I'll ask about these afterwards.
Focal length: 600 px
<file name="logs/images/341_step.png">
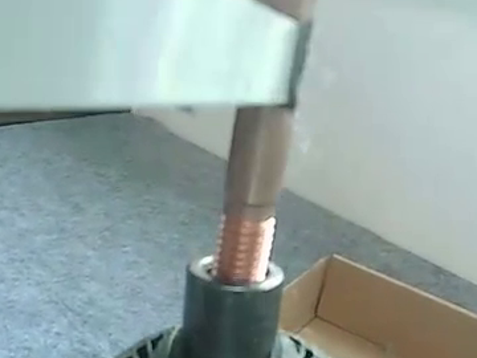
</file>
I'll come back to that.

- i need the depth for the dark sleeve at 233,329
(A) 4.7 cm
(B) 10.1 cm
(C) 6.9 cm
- B
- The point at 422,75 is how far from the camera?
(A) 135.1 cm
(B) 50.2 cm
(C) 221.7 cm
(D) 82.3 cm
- B
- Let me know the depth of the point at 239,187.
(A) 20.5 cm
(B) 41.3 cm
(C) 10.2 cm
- C
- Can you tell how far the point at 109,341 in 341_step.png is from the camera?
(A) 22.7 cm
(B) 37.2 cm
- B
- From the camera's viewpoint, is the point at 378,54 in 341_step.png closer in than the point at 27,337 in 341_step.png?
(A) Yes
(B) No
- B
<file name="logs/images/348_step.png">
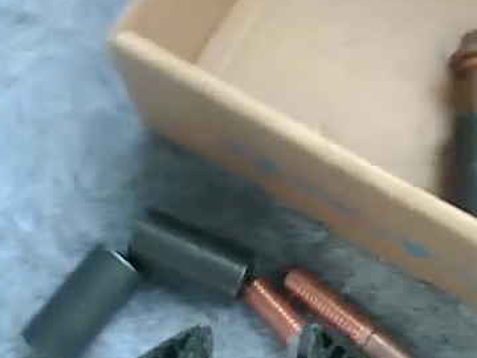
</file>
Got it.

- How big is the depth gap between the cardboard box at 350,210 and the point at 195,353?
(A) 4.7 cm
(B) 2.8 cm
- A
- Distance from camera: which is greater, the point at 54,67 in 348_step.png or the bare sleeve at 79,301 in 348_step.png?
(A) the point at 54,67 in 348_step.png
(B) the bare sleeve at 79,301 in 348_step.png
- A
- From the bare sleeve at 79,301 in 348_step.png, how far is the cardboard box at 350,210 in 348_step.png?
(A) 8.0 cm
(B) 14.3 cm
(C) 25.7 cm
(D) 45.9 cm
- A
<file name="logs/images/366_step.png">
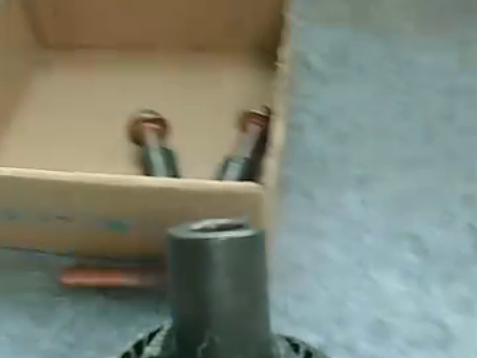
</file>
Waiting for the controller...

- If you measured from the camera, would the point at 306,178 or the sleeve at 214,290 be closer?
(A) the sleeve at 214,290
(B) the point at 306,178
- A
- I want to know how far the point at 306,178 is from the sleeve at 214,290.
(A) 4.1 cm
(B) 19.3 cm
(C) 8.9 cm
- B
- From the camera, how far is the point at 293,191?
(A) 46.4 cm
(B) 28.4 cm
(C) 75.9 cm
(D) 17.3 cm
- B
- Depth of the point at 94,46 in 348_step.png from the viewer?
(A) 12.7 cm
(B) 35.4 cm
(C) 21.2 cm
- C
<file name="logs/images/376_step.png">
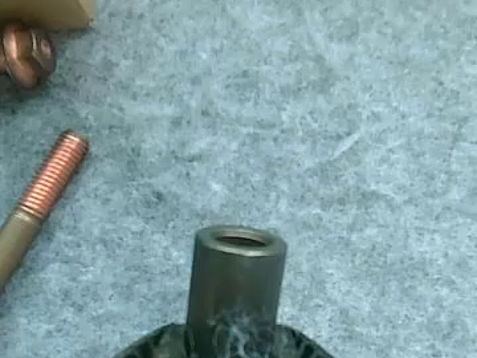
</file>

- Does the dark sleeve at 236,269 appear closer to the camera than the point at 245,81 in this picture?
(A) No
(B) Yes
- B
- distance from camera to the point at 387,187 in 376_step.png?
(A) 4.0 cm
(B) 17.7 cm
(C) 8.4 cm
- B
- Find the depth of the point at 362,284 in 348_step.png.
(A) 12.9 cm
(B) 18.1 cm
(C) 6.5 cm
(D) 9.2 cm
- B
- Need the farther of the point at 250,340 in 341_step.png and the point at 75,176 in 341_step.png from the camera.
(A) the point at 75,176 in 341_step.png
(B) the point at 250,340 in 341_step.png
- A
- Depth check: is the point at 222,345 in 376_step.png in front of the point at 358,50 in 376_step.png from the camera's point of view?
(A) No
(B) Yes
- B
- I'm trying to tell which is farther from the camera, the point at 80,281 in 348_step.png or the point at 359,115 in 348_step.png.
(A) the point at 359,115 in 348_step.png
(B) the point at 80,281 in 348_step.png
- A
